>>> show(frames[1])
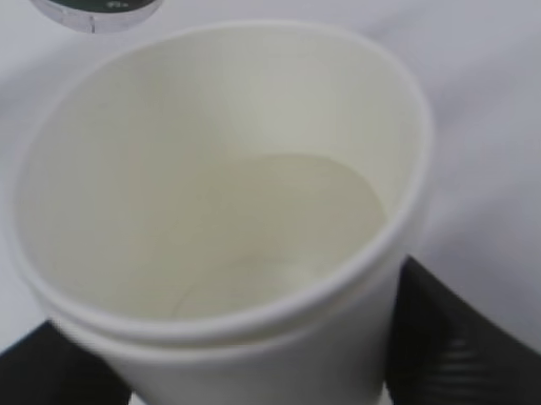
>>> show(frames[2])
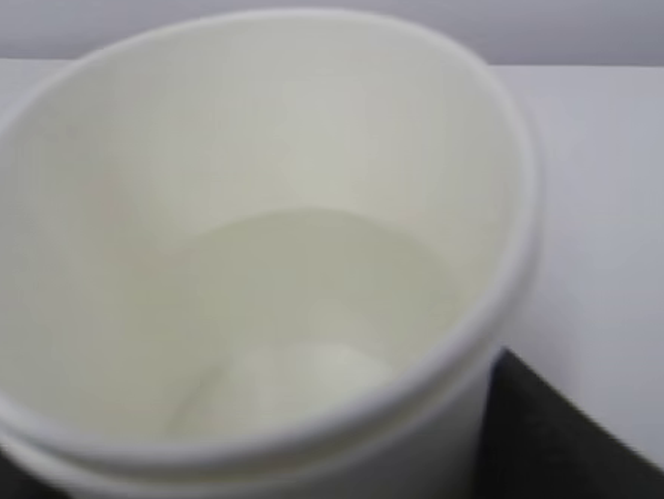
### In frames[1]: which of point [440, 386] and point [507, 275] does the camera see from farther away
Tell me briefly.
Ranking point [440, 386] and point [507, 275] by depth, the farther comes out as point [507, 275].

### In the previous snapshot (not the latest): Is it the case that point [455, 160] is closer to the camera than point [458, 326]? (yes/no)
no

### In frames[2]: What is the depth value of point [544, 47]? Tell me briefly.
Relative to the camera, point [544, 47] sits at a depth of 275 millimeters.

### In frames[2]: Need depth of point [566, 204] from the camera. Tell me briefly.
The estimated depth of point [566, 204] from the camera is 206 millimeters.

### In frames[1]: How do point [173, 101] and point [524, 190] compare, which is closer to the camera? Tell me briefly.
The nearer to the camera, of point [173, 101] and point [524, 190], is point [173, 101].

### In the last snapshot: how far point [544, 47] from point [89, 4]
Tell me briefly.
Straight-line distance, point [544, 47] to point [89, 4]: 194 millimeters.

